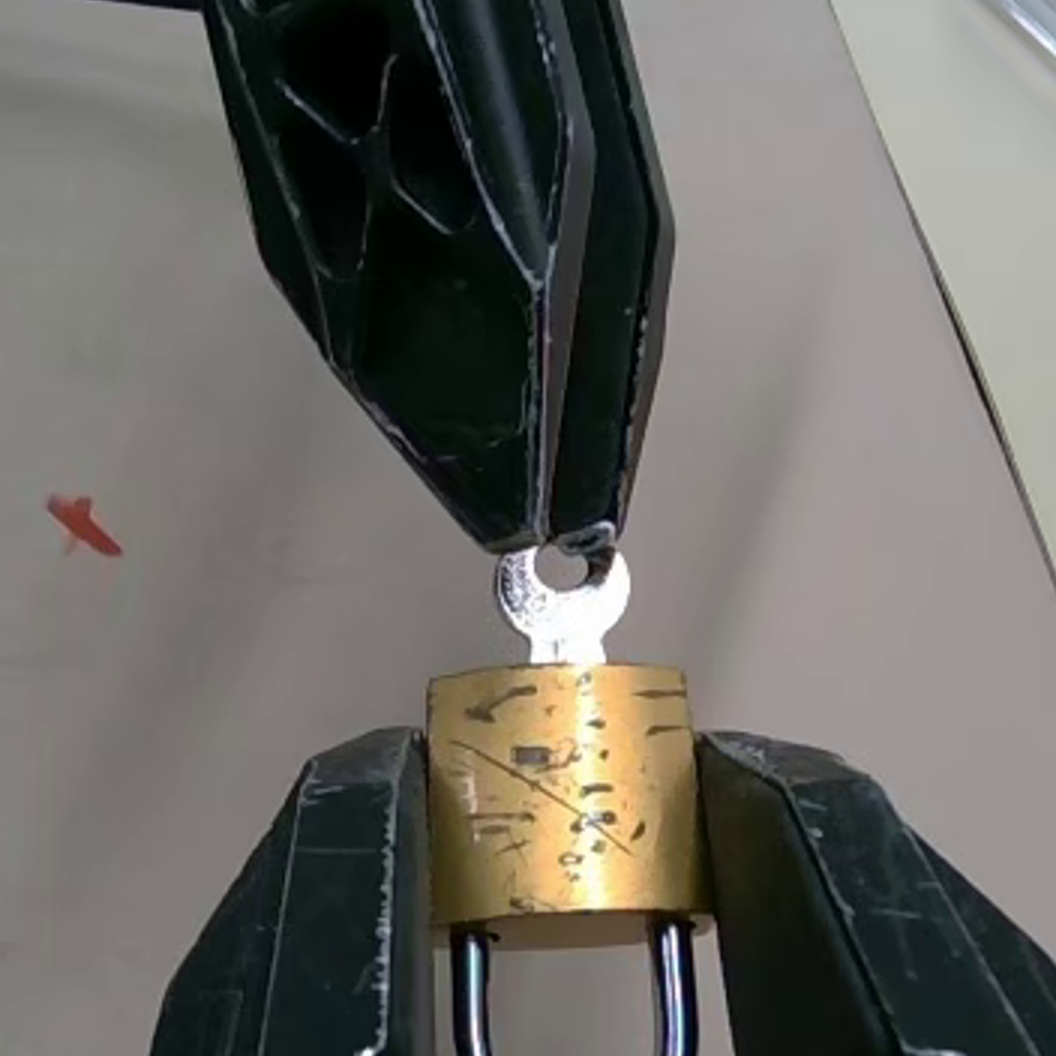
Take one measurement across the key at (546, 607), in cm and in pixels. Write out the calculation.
Actual size ≈ 1.1 cm
Edges: (499, 607), (625, 607)
Size in pixels = 625 - 499 = 126 px
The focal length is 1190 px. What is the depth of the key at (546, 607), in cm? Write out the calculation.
Depth = focal length * actual size / size in pixels = 1190 * 1.1 / 126 = 10.4 cm
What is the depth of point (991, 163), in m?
0.333
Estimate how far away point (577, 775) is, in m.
0.095
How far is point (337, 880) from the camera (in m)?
0.073
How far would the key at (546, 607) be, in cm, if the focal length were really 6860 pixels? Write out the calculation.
Depth = focal length * actual size / size in pixels = 6860 * 1.1 / 126 = 59.9 cm
